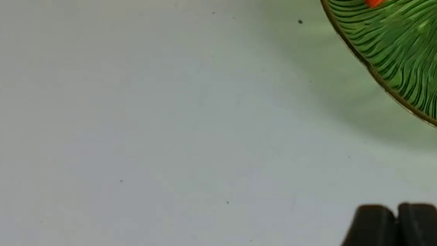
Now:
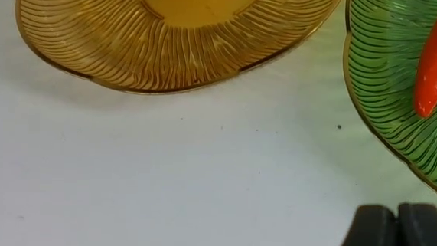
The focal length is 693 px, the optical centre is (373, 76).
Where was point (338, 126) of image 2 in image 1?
[300, 21]
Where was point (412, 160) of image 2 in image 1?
[372, 64]
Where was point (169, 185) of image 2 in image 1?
[115, 56]
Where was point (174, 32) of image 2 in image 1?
out of view
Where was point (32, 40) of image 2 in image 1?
out of view
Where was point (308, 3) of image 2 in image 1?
out of view
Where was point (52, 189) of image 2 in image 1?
out of view
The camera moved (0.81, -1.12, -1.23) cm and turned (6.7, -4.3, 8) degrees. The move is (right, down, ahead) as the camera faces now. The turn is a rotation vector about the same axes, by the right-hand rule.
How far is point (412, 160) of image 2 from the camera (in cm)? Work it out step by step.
In image 1: (372, 64)
Lens distortion: small
With the camera's turn undone = (372, 64) rotated by (-6.7, 4.3, -8) degrees = (428, 142)
Shift in y = 142 - 160 = -18 px
Pixels from centre = 142 - 76 = 66 px
Depth = (focal length × move down - pixels from centre × move ahead) / shift = (693 × (-1.12) - 66 × (-1.23)) / (-18) = (-776.16 - (-81.18)) / (-18) = -694.98 / (-18) = 38.6 cm
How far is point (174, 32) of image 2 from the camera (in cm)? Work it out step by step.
In image 1: out of view, so can't triangulate
Depth by eye ≈ 48.6 cm
